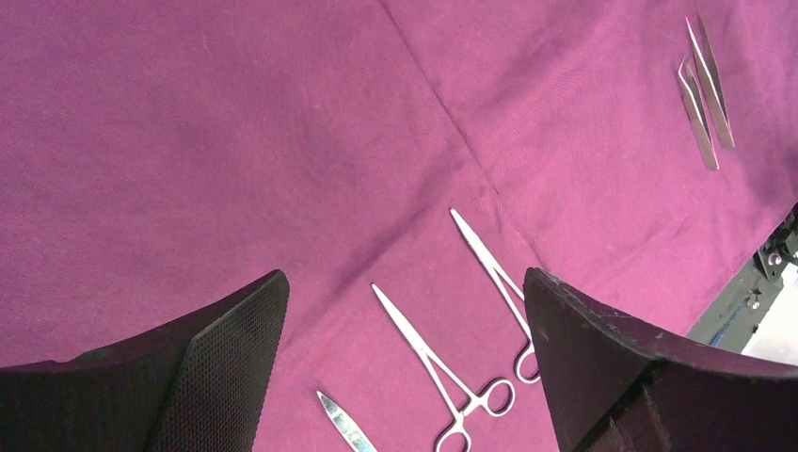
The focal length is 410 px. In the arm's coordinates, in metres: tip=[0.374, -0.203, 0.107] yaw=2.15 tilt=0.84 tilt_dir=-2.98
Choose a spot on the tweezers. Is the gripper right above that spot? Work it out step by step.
Tweezers: at (691, 94)
Spot straight below the gripper: (340, 243)
Error right in the image ~ 0.302 m
Error up in the image ~ 0.108 m
Image right, in the arm's axes = (cos(yaw), sin(yaw)) = (cos(2.15), sin(2.15)) = (-0.547, 0.837)
Image up, in the arm's axes = (-sin(yaw), cos(yaw)) = (-0.837, -0.547)
Move = error right * image right + error up * image up = 0.302 * (-0.547, 0.837) + 0.108 * (-0.837, -0.547) = (-0.256, 0.194) m
Target = tip + move = (0.374, -0.203) + (-0.256, 0.194) = (0.118, -0.009) m
Length of the move = sqrt((-0.256)**2 + 0.194**2) = 0.321 m
Lined up (within 0.02 m)? 0.321 >= 0.02, so no
